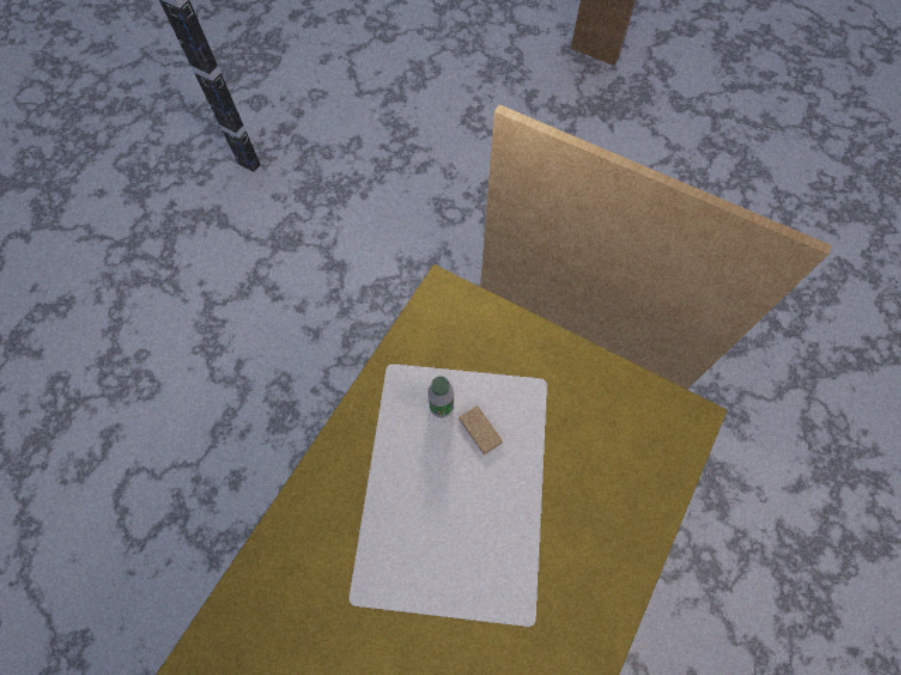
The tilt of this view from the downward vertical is 24°.
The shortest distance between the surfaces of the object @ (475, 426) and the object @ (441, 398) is 1.8 cm.
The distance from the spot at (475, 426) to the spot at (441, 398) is 9.8 cm.
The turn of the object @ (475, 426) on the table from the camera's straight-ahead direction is 33°.
